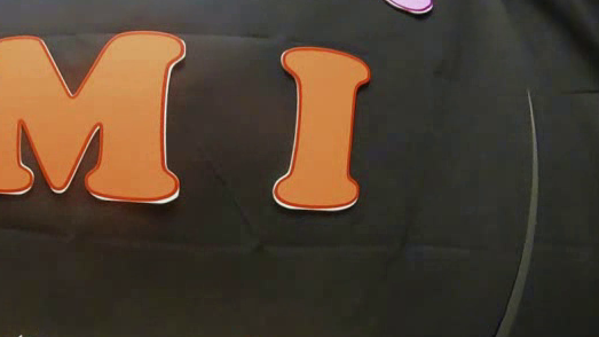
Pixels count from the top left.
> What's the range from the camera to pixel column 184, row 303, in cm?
~57.4 cm
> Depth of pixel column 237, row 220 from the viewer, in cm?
~57.6 cm
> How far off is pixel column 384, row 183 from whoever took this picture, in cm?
~64.8 cm
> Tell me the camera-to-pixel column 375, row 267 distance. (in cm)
~66.4 cm
